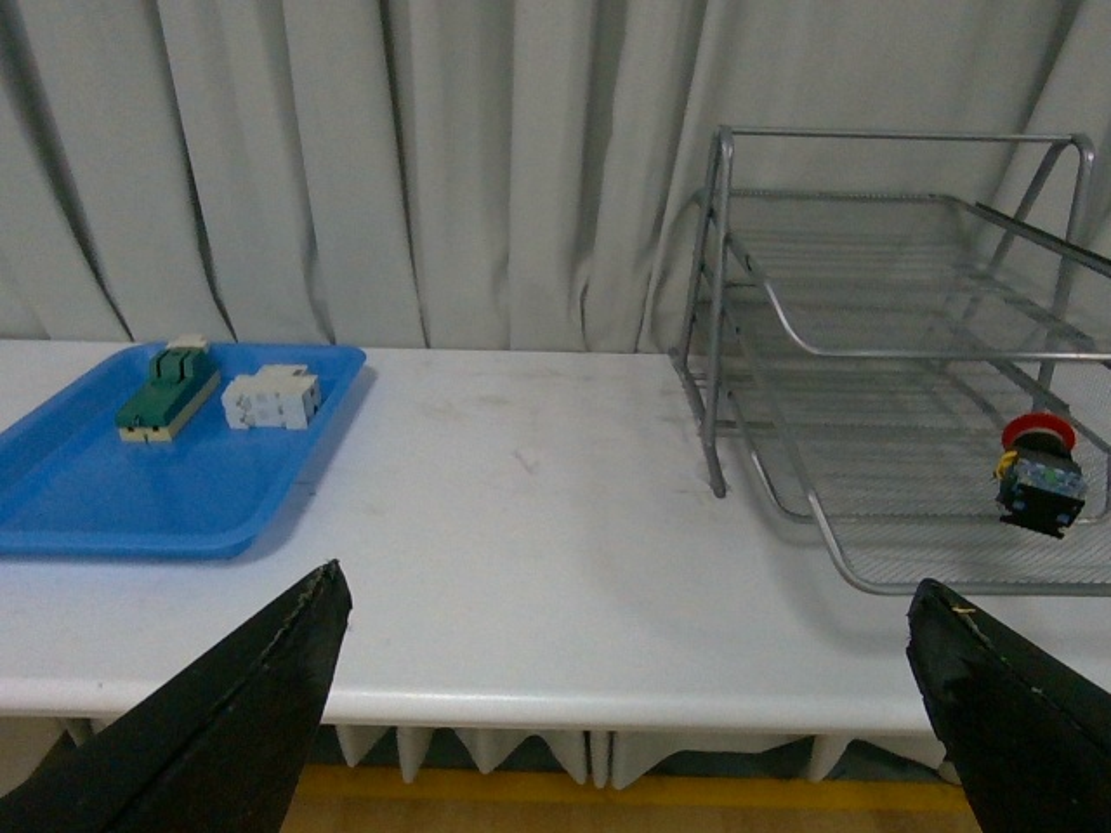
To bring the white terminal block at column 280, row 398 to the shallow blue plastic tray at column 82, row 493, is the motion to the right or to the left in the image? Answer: left
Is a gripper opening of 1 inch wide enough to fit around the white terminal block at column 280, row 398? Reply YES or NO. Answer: NO
